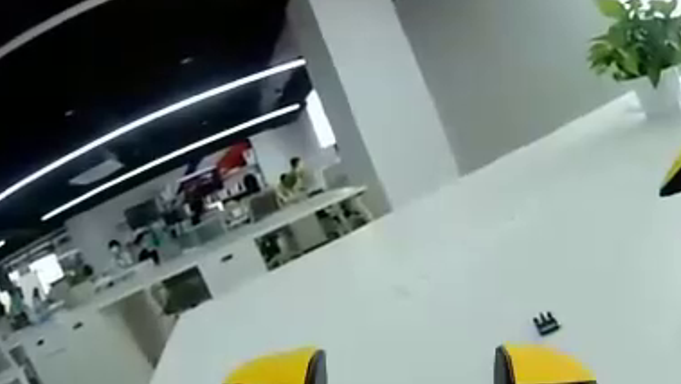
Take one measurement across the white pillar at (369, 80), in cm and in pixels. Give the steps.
Actual size ≈ 88.0 cm
Opposite edges: (322, 99), (416, 63)
Size in pixels = √((416 - 322)² + (99 - 63)²) = 101 px
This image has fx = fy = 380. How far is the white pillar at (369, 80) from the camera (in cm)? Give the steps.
Distance from the camera = focal length × actual size / size in pixels = 380 × 88.0 / 101 = 331.1 cm
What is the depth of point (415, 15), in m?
3.805
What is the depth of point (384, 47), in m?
3.176
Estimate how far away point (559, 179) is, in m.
0.757
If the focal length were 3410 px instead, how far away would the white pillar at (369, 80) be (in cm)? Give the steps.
Distance from the camera = focal length × actual size / size in pixels = 3410 × 88.0 / 101 = 2971.1 cm
